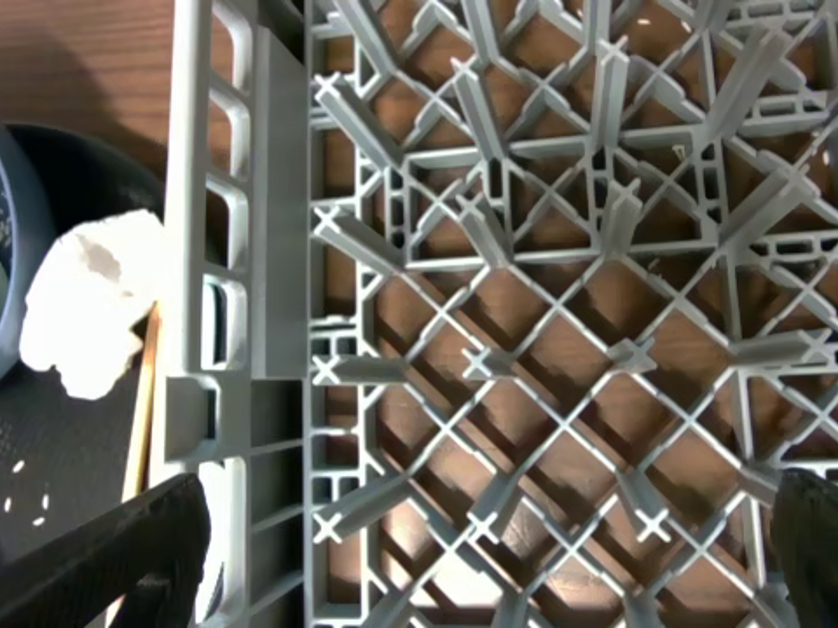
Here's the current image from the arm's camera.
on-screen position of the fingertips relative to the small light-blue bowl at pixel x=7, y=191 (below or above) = below
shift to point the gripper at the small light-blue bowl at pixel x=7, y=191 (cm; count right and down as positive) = -23.1, -1.2
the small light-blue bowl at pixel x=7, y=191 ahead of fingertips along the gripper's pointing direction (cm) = 19.6
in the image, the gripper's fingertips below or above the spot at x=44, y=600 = above
